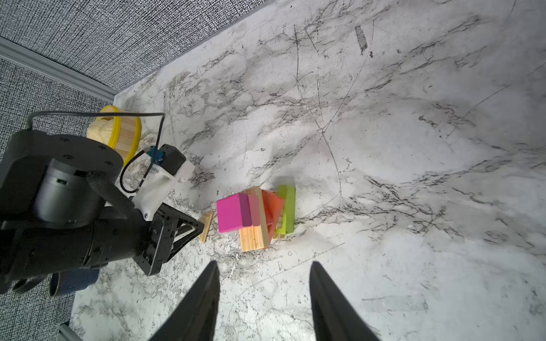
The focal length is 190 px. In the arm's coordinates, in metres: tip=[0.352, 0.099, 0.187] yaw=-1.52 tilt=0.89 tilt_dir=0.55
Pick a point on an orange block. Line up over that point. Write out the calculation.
Orange block: pixel (273, 207)
Where the gripper would land: (333, 242)
Gap right in the image ≈ -0.053 m
Gap up in the image ≈ 0.039 m
Image right, in the arm's axes = (cos(yaw), sin(yaw)) = (cos(-1.52), sin(-1.52)) = (0.051, -0.999)
Image up, in the arm's axes = (-sin(yaw), cos(yaw)) = (0.999, 0.051)
Move = gap right × image right + gap up × image up = -0.053 × (0.051, -0.999) + 0.039 × (0.999, 0.051) = (0.036, 0.055) m
New position = tip + move = (0.352, 0.099) + (0.036, 0.055) = (0.388, 0.154) m
Length of the move = √(0.036² + 0.055²) = 0.066 m
Lined up before moving (within 0.02 m)? 0.066 ≥ 0.02, so no
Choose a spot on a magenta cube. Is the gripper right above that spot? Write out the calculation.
Magenta cube: pixel (232, 217)
Where the gripper would land: (333, 242)
Gap right in the image ≈ -0.068 m
Gap up in the image ≈ 0.027 m
Image right, in the arm's axes = (cos(yaw), sin(yaw)) = (cos(-1.52), sin(-1.52)) = (0.051, -0.999)
Image up, in the arm's axes = (-sin(yaw), cos(yaw)) = (0.999, 0.051)
Move = gap right × image right + gap up × image up = -0.068 × (0.051, -0.999) + 0.027 × (0.999, 0.051) = (0.024, 0.069) m
New position = tip + move = (0.352, 0.099) + (0.024, 0.069) = (0.376, 0.168) m
Length of the move = √(0.024² + 0.069²) = 0.073 m
Lined up (within 0.02 m)? 0.073 ≥ 0.02, so no
